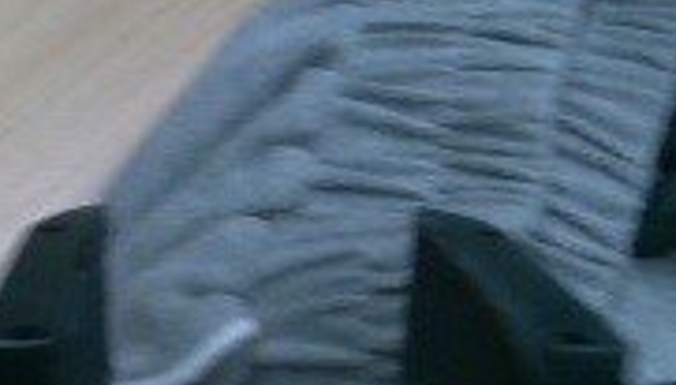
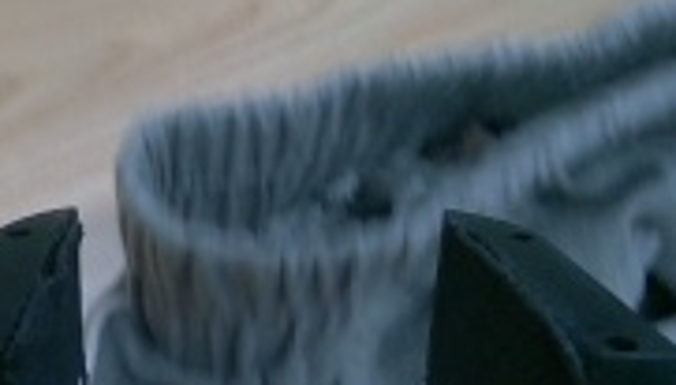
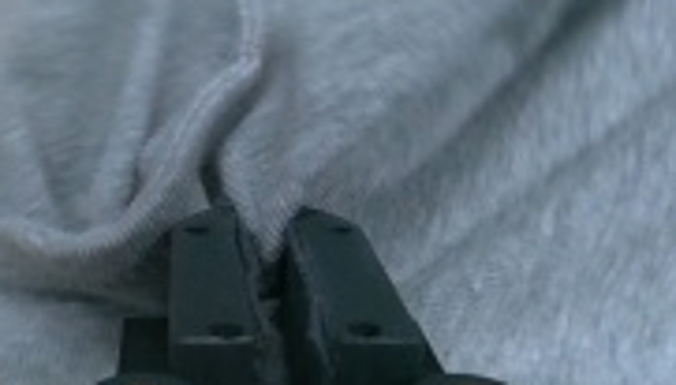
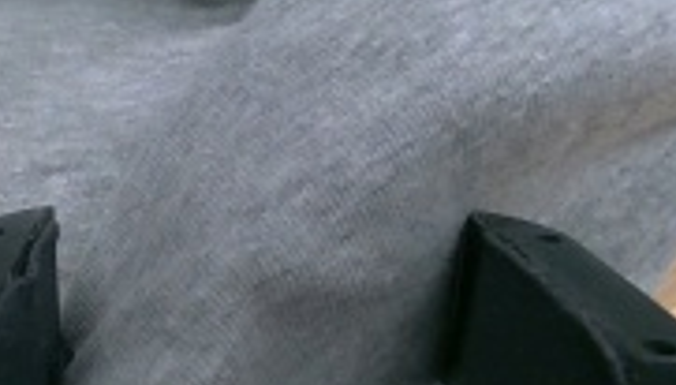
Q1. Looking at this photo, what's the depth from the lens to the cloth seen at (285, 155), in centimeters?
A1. 8.9 cm.

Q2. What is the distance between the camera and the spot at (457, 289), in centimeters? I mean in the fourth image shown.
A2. 9.7 cm.

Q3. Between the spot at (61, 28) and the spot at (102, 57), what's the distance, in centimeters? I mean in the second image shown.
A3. 1.7 cm.

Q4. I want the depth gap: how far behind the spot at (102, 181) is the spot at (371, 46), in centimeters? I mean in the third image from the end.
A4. 6.3 cm.

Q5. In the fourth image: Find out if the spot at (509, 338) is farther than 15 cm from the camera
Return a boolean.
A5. False

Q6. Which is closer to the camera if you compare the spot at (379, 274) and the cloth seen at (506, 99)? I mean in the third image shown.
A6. The spot at (379, 274).

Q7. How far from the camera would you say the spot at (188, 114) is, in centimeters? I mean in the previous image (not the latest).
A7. 12.6 cm.

